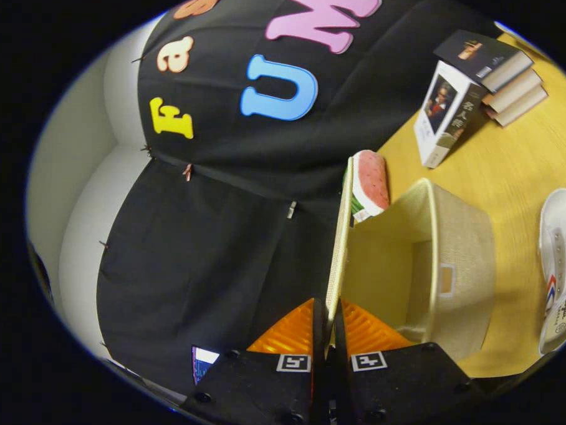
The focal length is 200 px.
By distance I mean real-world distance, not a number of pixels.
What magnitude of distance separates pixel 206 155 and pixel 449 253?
1.329 m

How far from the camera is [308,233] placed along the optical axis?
121.0cm

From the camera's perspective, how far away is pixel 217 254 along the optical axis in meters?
1.118

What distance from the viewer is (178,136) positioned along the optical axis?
3.627 feet

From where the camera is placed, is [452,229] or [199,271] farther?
[199,271]

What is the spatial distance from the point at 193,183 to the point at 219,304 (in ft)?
2.925

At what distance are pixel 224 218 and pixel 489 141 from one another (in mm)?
1270

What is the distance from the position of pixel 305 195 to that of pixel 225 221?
0.522m

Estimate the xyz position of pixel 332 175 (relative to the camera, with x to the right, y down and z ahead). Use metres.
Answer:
(0.255, -0.224, 1.037)

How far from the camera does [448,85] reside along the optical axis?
0.748 feet

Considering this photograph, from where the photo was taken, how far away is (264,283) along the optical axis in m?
1.064

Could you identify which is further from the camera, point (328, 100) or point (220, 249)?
point (220, 249)

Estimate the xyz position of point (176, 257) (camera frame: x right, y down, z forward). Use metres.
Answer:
(-0.650, 0.293, 1.082)

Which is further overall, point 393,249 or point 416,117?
point 416,117

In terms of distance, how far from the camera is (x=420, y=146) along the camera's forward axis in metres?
0.420

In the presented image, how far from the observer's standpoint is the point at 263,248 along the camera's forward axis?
115.8 centimetres

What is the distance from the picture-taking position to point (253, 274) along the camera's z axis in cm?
108.3
